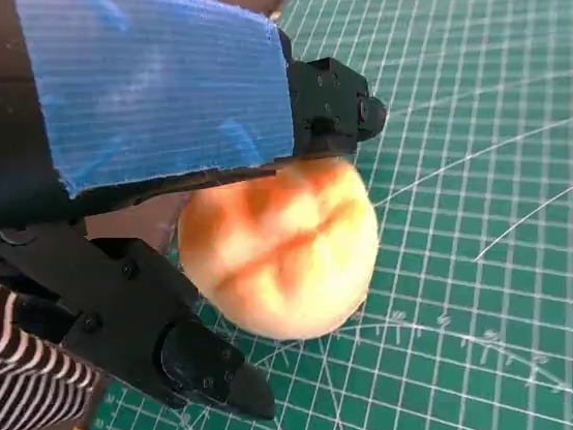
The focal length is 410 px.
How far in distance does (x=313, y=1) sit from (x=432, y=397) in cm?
24.0

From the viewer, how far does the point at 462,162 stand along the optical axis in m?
0.173

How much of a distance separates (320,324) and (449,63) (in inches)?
5.98

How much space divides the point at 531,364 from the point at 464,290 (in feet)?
0.101

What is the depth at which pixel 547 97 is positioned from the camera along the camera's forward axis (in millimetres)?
177

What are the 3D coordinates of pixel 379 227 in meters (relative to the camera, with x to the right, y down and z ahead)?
(0.039, 0.005, 0.169)

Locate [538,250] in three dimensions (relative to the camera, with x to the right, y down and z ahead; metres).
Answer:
(0.092, 0.013, 0.146)

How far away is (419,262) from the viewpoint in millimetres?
157

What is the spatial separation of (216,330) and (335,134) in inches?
3.88

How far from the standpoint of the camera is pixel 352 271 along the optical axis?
0.416ft

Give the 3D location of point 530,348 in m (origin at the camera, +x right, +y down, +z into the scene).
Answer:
(0.080, 0.044, 0.131)

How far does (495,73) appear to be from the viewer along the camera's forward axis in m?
0.192

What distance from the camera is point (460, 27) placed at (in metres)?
0.213

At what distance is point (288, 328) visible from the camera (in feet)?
0.412

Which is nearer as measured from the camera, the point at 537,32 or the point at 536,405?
the point at 536,405

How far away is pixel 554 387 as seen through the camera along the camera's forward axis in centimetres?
12.4

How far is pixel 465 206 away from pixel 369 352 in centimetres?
7.0

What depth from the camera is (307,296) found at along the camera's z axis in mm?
122

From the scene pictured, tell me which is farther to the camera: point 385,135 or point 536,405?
point 385,135
